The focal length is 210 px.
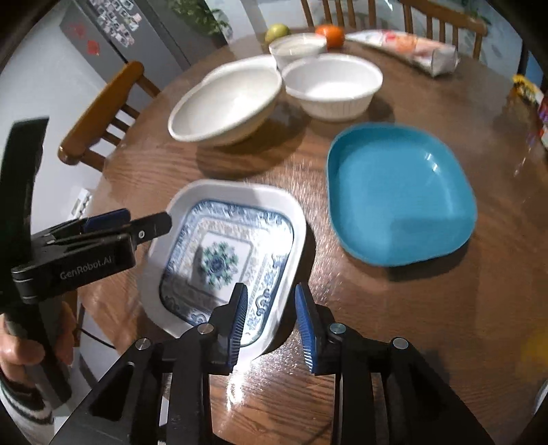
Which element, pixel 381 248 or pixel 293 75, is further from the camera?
pixel 293 75

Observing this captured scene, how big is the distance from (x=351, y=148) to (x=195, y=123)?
20.0 cm

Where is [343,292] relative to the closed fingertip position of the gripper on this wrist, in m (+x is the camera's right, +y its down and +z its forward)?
(0.053, 0.009, 0.021)

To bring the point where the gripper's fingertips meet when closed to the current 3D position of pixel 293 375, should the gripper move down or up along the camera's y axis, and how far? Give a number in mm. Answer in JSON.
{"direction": "down", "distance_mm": 74}

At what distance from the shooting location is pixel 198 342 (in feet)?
0.225

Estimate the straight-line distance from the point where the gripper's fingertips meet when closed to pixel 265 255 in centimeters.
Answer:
4.6

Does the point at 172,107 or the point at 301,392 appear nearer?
the point at 301,392

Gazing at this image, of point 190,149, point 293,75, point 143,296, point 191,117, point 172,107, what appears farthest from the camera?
point 172,107

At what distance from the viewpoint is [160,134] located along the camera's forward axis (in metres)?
0.320

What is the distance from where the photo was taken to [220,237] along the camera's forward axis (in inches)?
7.48

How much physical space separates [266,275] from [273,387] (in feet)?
0.312

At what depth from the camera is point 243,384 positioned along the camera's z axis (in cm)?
14.3

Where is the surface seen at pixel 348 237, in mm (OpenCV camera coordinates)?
(58, 3, 153)

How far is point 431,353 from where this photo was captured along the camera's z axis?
4.33 inches

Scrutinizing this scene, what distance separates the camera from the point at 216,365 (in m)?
0.064

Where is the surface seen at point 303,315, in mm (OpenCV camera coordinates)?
(15, 38, 93)

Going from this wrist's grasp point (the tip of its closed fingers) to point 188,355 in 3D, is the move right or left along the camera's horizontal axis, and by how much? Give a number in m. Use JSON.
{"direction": "left", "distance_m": 0.031}

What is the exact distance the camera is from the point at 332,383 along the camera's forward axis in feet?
0.414

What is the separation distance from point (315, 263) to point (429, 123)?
0.733ft

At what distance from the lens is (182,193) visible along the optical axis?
20.5cm

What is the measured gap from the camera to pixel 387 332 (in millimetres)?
129

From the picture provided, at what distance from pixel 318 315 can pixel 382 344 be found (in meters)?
0.033

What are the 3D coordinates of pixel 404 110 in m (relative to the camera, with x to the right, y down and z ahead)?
(0.167, -0.155, 0.193)

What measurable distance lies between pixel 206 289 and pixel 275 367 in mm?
90

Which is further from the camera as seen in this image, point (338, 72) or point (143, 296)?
point (338, 72)

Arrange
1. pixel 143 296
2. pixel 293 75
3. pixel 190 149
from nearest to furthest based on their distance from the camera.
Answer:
1. pixel 143 296
2. pixel 293 75
3. pixel 190 149

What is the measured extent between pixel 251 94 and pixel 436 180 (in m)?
0.244
